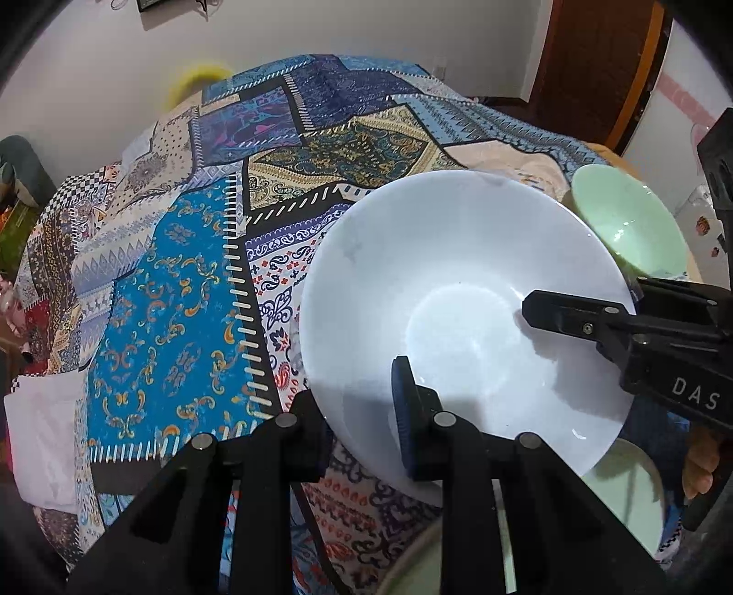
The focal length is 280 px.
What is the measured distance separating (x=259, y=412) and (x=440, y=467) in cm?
12.3

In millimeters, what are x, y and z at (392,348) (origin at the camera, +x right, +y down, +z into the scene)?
(12, 24, 128)

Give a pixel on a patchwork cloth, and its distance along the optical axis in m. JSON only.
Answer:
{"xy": [183, 293], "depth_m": 0.189}

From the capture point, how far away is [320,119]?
1.165 ft

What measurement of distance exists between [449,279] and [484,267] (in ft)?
0.07

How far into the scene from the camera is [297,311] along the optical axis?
173 millimetres

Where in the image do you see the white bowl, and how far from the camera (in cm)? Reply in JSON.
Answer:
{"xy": [458, 284], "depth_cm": 14.4}

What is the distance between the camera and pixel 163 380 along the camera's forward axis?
0.16 meters

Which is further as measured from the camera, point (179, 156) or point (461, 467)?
point (179, 156)

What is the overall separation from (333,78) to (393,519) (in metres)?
0.58

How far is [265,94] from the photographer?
0.41 metres

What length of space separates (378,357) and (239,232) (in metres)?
0.16

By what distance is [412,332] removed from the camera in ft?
0.44

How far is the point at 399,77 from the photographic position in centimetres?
41.4

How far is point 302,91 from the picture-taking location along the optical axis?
399 millimetres

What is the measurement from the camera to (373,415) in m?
0.10

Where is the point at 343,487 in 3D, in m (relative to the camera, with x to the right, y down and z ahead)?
(-0.012, 0.097, 0.118)

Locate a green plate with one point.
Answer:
(632, 494)

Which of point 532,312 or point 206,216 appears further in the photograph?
point 206,216

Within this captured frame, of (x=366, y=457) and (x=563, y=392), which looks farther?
(x=563, y=392)
